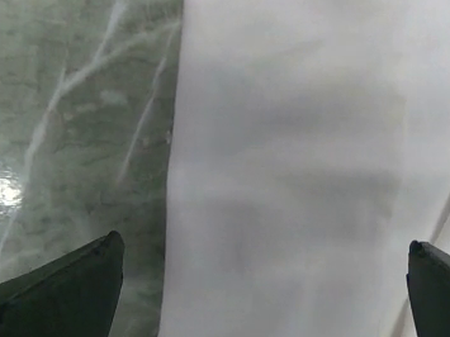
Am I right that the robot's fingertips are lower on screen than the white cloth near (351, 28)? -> Yes.
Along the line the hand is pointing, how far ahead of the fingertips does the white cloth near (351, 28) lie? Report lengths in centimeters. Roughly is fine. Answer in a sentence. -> Depth-wise, along the approach, the white cloth near (351, 28) lies in front of the fingers by 9 centimeters.
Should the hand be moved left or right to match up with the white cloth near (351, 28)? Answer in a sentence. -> To line up with the white cloth near (351, 28), the gripper must shift right.
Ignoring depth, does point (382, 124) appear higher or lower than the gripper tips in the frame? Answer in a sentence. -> Point (382, 124) is higher in the frame.
